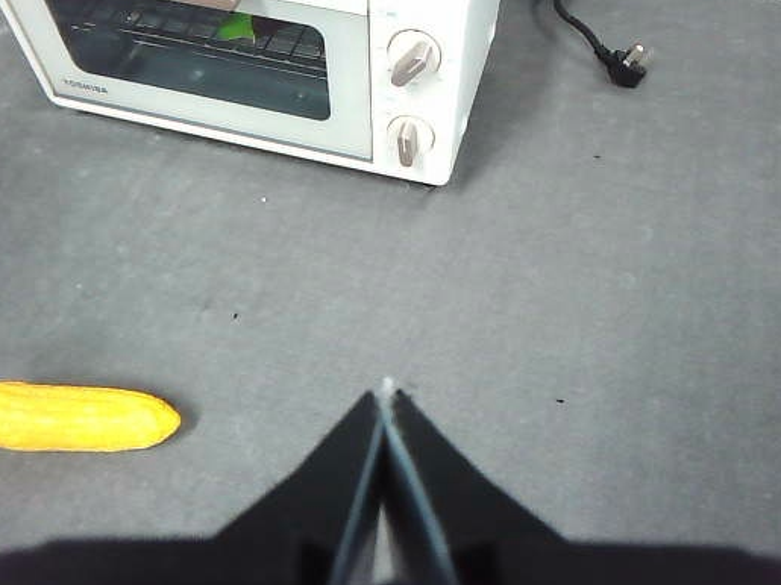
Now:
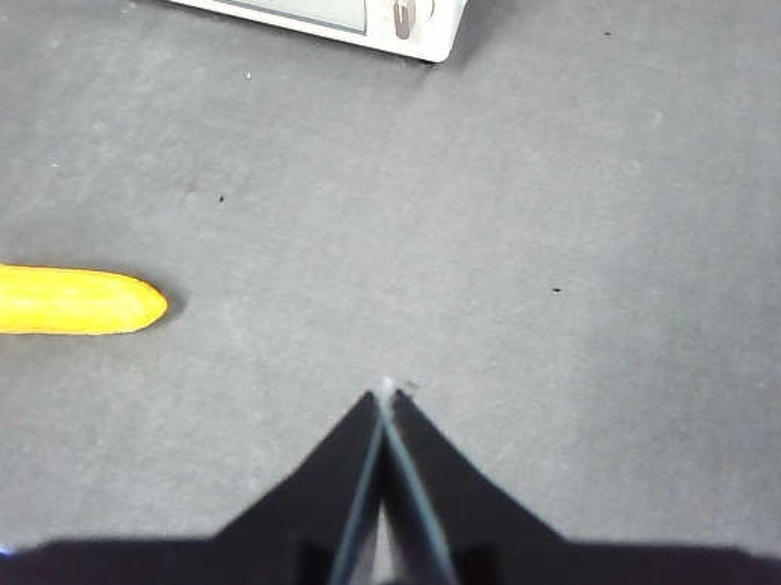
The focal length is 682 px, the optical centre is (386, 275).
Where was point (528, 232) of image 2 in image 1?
[530, 344]
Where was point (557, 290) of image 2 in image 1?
[560, 400]
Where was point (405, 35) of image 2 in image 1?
[408, 163]
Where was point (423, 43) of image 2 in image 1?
[425, 170]
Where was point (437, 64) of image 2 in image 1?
[438, 187]
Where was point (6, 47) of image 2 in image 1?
[39, 177]
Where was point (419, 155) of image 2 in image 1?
[423, 271]
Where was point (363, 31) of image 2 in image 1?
[369, 159]
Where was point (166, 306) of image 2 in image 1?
[179, 422]
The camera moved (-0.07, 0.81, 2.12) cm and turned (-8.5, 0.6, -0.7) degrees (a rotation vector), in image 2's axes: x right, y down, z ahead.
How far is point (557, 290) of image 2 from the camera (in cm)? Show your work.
In image 1: (560, 400)
Lens distortion: small
With the camera's turn undone = (560, 400) rotated by (8.5, -0.6, 0.7) degrees = (549, 299)
Disparity in y = 299 - 290 = 9 px, too small to triangulate
Depth ≈ 47.9 cm
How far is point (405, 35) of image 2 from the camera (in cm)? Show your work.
In image 1: (408, 163)
Lens distortion: small
With the camera's turn undone = (408, 163) rotated by (8.5, -0.6, 0.7) degrees = (404, 56)
Disparity in y = 56 - 35 = 21 px
Pixels from centre = 56 - 275 = -219 px
Depth = (focal length · move down - pixels from centre · move ahead) / disparity = (682 · 0.81 - (-219) · 2.12) / 21 = (552.42 - (-464.28)) / 21 = 1016.7 / 21 = 48.4 cm
